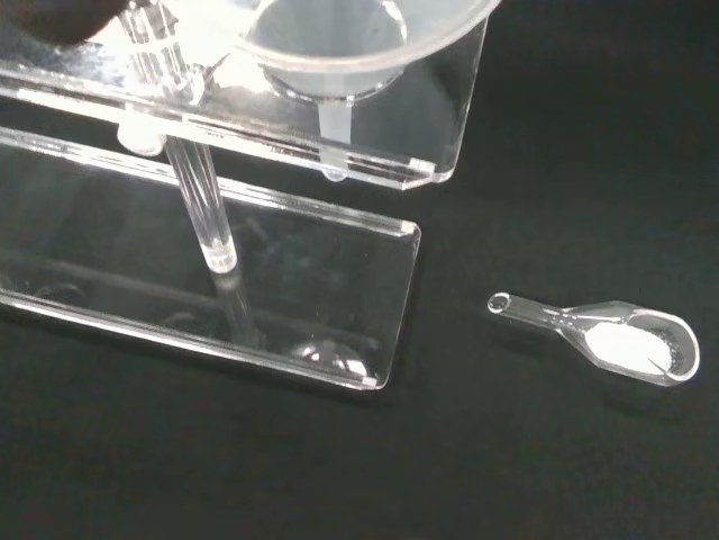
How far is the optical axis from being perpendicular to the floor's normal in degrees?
66°
